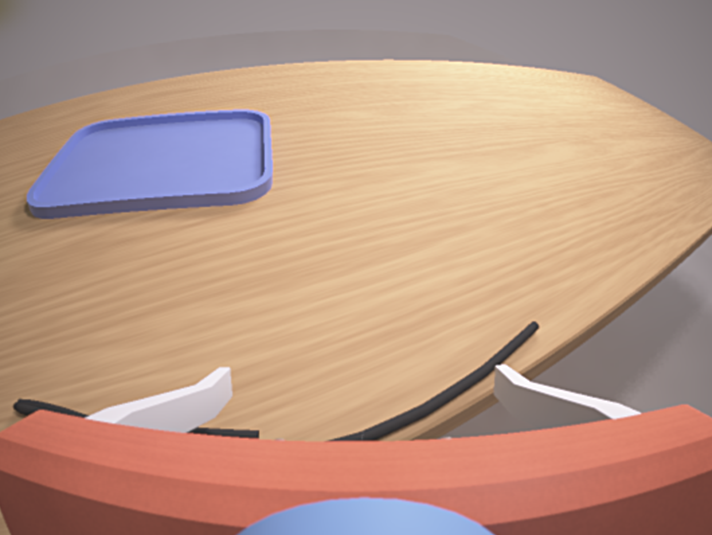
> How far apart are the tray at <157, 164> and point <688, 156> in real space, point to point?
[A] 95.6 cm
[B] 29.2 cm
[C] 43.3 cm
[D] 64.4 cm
[A] 95.6 cm
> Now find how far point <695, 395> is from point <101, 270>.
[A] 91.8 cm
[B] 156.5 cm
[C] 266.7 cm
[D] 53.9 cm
[B] 156.5 cm
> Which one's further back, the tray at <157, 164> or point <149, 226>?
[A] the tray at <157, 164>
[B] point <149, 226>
[A] the tray at <157, 164>
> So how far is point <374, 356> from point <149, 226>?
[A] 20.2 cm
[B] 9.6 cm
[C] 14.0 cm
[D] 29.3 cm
[A] 20.2 cm
